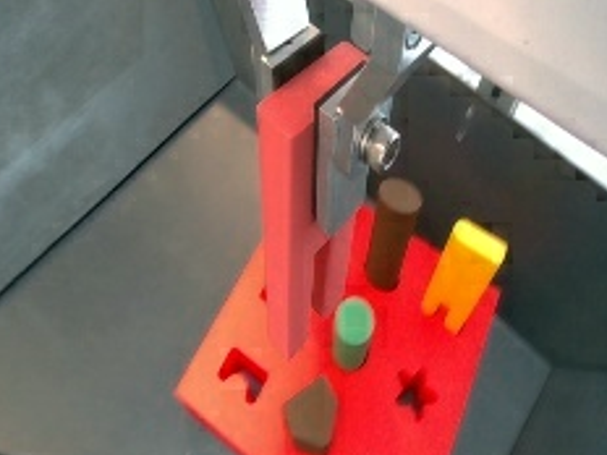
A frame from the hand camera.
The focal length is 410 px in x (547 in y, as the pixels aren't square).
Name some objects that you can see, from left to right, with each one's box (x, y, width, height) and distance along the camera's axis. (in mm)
1. green cylinder: [332, 295, 42, 76], 344 mm
2. brown cylinder: [364, 178, 60, 112], 325 mm
3. yellow block: [421, 220, 87, 115], 318 mm

